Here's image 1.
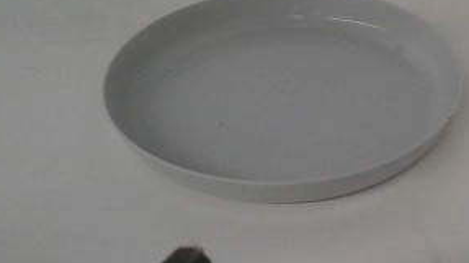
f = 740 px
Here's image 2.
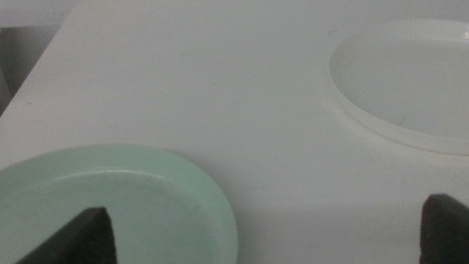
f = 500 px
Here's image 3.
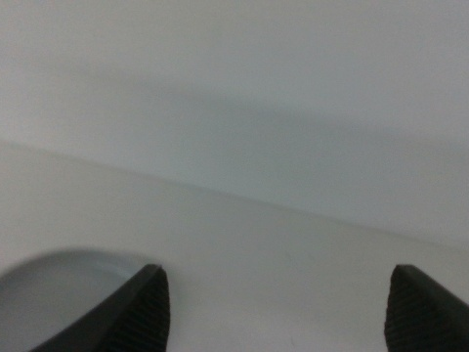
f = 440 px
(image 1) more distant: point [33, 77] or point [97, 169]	point [33, 77]
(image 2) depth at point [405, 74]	44.1 cm
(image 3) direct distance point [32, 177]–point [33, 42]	18.7 cm
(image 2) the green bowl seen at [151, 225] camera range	31.8 cm
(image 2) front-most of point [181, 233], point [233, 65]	point [181, 233]
